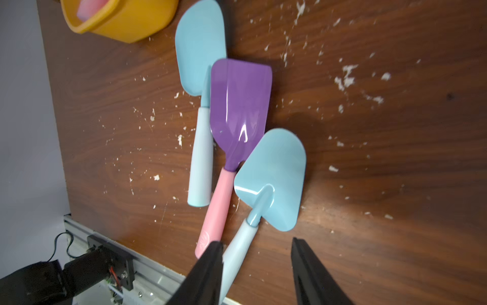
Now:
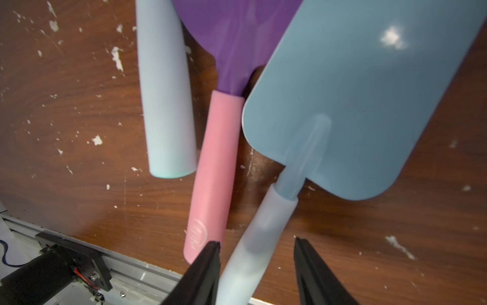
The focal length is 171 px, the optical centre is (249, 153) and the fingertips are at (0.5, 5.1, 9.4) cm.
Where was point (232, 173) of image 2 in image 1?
[227, 209]
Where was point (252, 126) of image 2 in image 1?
[239, 186]
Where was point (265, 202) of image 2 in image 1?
[241, 227]
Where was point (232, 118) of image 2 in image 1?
[229, 182]
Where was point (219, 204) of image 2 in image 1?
[218, 224]
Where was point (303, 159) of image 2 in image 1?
[261, 206]
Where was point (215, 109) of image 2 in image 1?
[222, 176]
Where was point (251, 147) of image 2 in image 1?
[238, 196]
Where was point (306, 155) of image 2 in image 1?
[261, 204]
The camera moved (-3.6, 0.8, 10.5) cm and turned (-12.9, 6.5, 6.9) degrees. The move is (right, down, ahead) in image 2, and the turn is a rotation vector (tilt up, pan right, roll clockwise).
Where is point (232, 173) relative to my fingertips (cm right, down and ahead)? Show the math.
Same point in image 1: (227, 209)
Lens distortion: small, but non-square pixels can throw off triangulation
Depth ≈ 10.2 cm
Right of the camera = (x − centre x) × depth ÷ focal length = (232 − 249) × 10.2 ÷ 171 = -1.0 cm
Down from the camera = (y − centre y) × depth ÷ focal length = (173 − 153) × 10.2 ÷ 171 = 1.2 cm
From the fingertips = (right, down, depth) − fingertips = (-1.0, 1.2, 10.2) − (0.5, 5.1, 9.4) = (-1.5, -3.9, 0.8) cm
Between the fingers? no
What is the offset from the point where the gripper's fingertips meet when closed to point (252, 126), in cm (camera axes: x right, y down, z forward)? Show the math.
Same point in image 1: (239, 186)
Lens distortion: small
Corrected for the turn = (239, 186) rotated by (12.9, -6.5, -6.9) degrees = (221, 149)
Shift in x = 221 − 252 = -31 px
Pixels from centre = 221 − 249 = -28 px
Depth = (focal length × move right − pixels from centre × move ahead) ÷ shift = (171 × (-3.6) − (-28) × 10.5) ÷ (-31) = (-615.6 − (-294)) ÷ (-31) = -321.6 ÷ (-31) = 10.4 cm
Right of the camera = (x − centre x) × depth ÷ focal length = (252 − 249) × 10.4 ÷ 171 = 0.2 cm
Down from the camera = (y − centre y) × depth ÷ focal length = (126 − 153) × 10.4 ÷ 171 = -1.6 cm
From the fingertips = (right, down, depth) − fingertips = (0.2, -1.6, 10.4) − (0.5, 5.1, 9.4) = (-0.3, -6.7, 1.0) cm
Between the fingers? no
